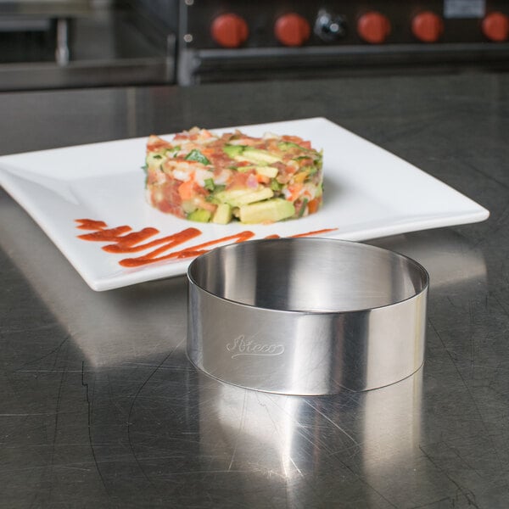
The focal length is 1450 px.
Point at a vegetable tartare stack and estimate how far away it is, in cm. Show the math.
Position in the image: (232, 176)
Endpoints: (146, 171), (321, 180)
Size in the image = sqrt((321 - 146)^2 + (180 - 171)^2) = 175 px
Physical size: about 13.1 cm
Distance from the camera = focal length * physical size / size in the image = 1450 * 13.1 / 175 = 108.5 cm
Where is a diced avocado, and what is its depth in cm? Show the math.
Position in the image: (243, 196)
Endpoints: (216, 198), (273, 193)
Size in the image = sqrt((273 - 216)^2 + (198 - 193)^2) = 57 px
Physical size: about 4.2 cm
Distance from the camera = focal length * physical size / size in the image = 1450 * 4.2 / 57 = 106.8 cm
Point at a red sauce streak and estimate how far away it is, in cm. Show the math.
Position in the image: (165, 242)
Endpoints: (78, 237), (335, 229)
Size in the image = sqrt((335 - 78)^2 + (237 - 229)^2) = 257 px
Physical size: about 18.2 cm
Distance from the camera = focal length * physical size / size in the image = 1450 * 18.2 / 257 = 102.7 cm
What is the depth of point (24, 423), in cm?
79.3
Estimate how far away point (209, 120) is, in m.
1.375
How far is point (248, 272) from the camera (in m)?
0.879
